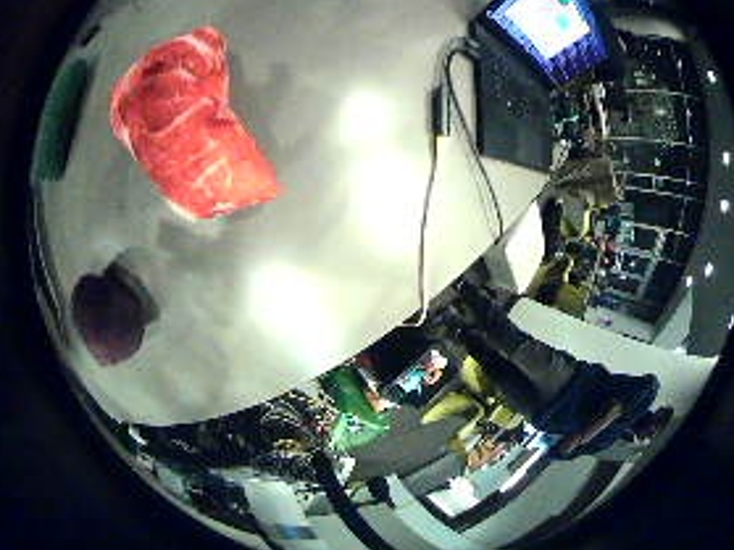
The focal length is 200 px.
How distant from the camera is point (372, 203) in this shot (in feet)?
0.640

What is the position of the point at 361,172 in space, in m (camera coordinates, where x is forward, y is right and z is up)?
(0.177, -0.007, 0.100)

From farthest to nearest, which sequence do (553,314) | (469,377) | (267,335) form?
(469,377), (553,314), (267,335)

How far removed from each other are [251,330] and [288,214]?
12.9cm

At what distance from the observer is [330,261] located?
203mm

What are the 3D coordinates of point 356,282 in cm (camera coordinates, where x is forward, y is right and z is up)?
(22.5, -1.2, -0.9)

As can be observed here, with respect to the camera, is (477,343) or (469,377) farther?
(469,377)

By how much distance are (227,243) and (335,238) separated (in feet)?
0.335

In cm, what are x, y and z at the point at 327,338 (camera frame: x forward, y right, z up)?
(24.0, -4.7, -7.6)

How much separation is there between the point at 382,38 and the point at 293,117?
5.79 inches

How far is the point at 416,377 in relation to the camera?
127.7 centimetres

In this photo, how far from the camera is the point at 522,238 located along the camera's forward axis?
1.005 metres

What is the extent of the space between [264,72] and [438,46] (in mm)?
233

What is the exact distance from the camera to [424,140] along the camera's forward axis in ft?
0.615

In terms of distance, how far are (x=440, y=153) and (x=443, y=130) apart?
0.095ft

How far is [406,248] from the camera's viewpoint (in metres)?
0.235

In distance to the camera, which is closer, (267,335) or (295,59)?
(295,59)

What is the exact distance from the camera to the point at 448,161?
0.212 m

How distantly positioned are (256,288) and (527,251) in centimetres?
149.3

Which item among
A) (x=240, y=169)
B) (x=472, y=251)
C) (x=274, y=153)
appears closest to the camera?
(x=240, y=169)

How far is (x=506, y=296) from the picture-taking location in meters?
1.728

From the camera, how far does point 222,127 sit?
0.269 ft

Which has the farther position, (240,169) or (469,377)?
(469,377)
